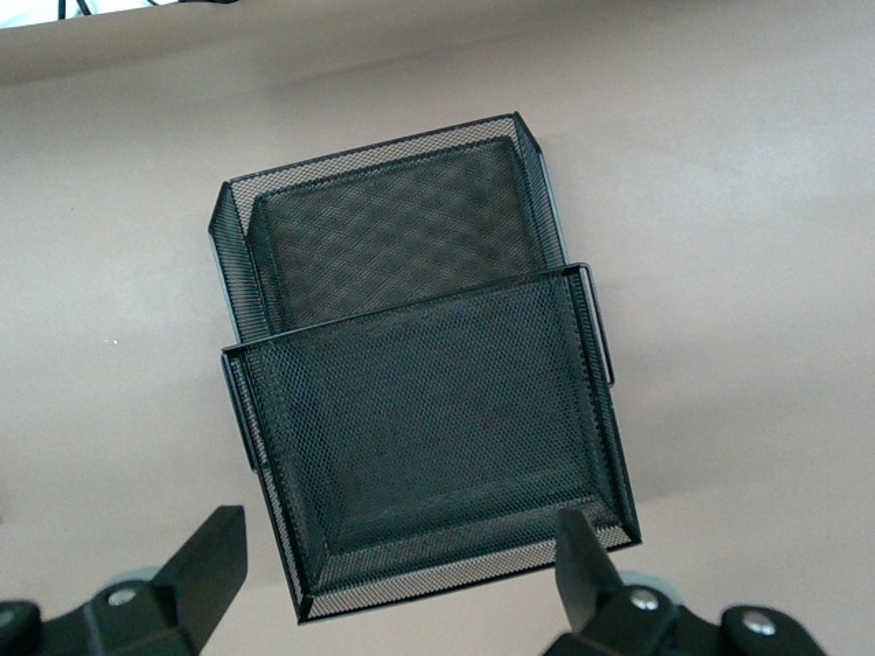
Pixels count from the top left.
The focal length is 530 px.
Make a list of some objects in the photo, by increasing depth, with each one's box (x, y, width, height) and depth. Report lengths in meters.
1. black mesh basket: [223, 265, 417, 357], 0.490 m
2. black mesh basket: [209, 113, 357, 229], 0.499 m

